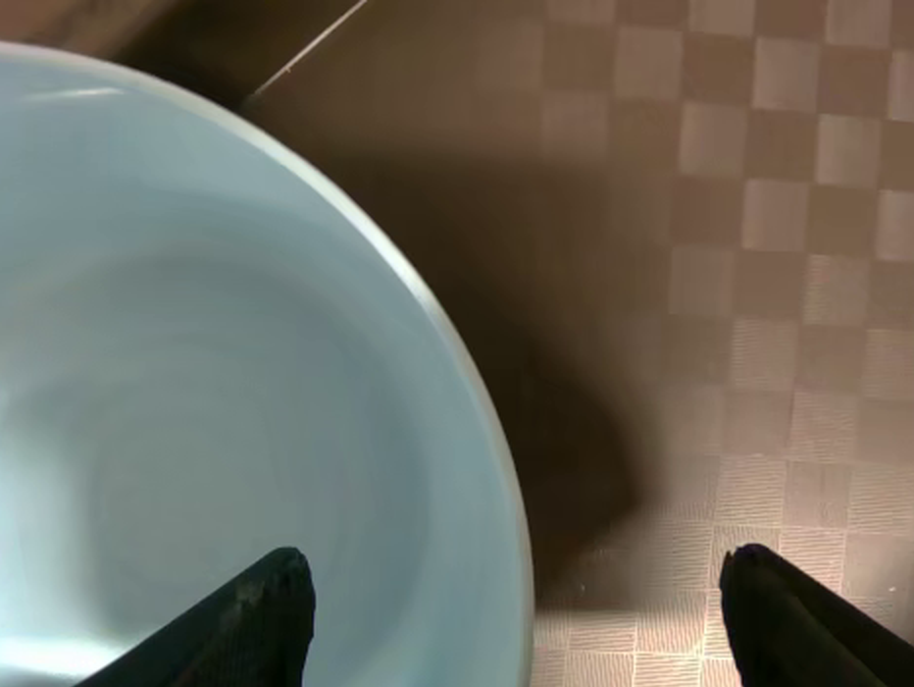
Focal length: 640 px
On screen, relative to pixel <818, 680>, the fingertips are higher.
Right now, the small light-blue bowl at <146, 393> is 0.07 meters from the gripper tips.
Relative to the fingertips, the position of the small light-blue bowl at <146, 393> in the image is higher.
